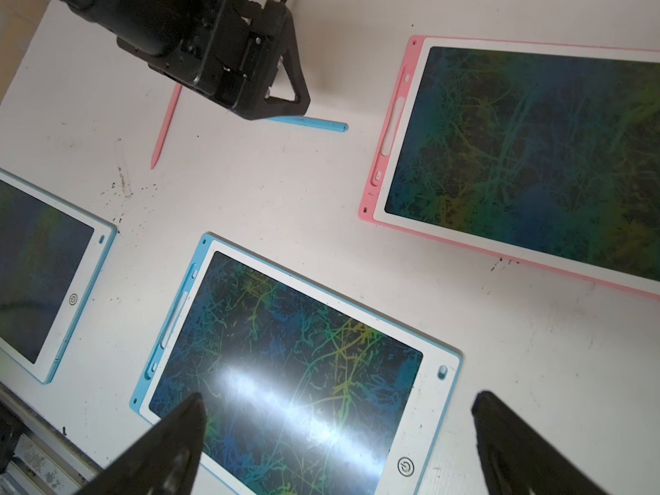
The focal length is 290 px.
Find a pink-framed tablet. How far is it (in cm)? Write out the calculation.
Pixel: (553, 156)
Edge pixels: (545, 268), (602, 48)
Size in the image = √((602 - 545)² + (268 - 48)²) = 227 px
True size ≈ 19.3 cm
Depth = focal length × true size / size in the image = 290 × 19.3 / 227 = 24.7 cm
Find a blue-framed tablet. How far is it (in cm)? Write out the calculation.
Pixel: (325, 387)
Edge pixels: (159, 334), (426, 463)
Size in the image = √((426 - 159)² + (463 - 334)²) = 297 px
True size ≈ 28.5 cm
Depth = focal length × true size / size in the image = 290 × 28.5 / 297 = 27.8 cm
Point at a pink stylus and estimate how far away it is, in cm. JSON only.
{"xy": [164, 131], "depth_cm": 36.2}
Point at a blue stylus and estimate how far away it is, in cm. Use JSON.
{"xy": [339, 128], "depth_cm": 30.2}
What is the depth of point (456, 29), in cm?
29.1
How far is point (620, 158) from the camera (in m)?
0.232
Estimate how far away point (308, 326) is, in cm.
27.1
